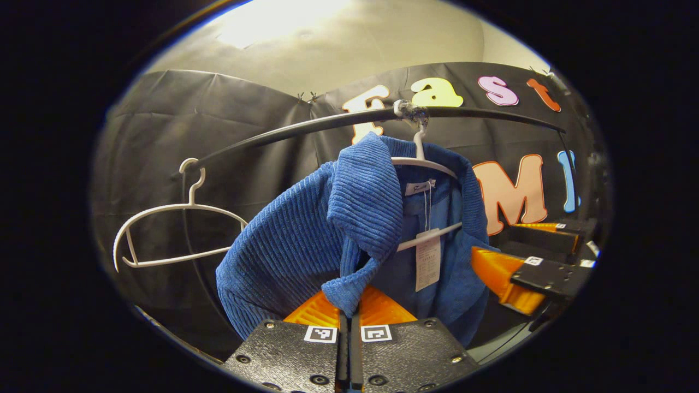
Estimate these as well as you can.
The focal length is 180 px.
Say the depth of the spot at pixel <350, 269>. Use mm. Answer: Estimated at 103 mm.
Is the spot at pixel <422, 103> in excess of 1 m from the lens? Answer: no
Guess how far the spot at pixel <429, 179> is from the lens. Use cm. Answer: 17.6 cm or so.
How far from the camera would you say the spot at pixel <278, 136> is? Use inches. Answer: Somewhere near 7.3 in.
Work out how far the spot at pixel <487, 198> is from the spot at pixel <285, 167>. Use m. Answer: I'd say 0.817 m.
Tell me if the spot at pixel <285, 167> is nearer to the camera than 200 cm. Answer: yes
